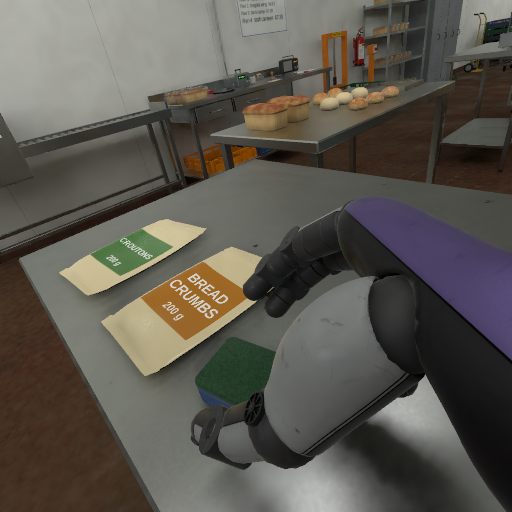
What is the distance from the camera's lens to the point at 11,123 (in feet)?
8.371

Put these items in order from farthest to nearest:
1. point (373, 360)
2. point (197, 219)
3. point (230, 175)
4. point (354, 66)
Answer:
point (354, 66)
point (230, 175)
point (197, 219)
point (373, 360)

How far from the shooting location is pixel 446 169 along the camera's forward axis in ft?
9.637

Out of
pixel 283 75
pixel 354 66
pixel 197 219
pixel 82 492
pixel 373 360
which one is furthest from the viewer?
pixel 354 66

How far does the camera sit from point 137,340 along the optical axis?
1.281 feet

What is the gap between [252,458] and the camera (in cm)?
17.1

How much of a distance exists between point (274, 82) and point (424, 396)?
3585mm

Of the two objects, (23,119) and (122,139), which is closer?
(23,119)

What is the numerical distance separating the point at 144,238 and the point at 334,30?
17.538ft

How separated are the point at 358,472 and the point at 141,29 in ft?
12.249

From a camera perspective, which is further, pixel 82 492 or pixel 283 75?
pixel 283 75

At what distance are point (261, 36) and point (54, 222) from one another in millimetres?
3173

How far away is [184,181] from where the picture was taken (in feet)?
10.089

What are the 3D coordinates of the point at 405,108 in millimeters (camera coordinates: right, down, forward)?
(621, -613, 1323)

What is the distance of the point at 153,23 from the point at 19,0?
1.066 meters

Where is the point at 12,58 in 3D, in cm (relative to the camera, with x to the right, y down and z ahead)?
(-186.8, -151.5, 244.2)

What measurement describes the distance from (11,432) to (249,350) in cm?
157.9

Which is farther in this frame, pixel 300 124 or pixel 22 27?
pixel 22 27

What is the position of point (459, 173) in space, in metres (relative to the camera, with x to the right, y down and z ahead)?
(1.800, -0.730, 2.816)

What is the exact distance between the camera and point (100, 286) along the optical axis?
19.95 inches

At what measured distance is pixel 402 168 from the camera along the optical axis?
313.3 centimetres

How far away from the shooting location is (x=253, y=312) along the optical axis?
1.372 feet

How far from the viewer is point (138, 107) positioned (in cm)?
315.7
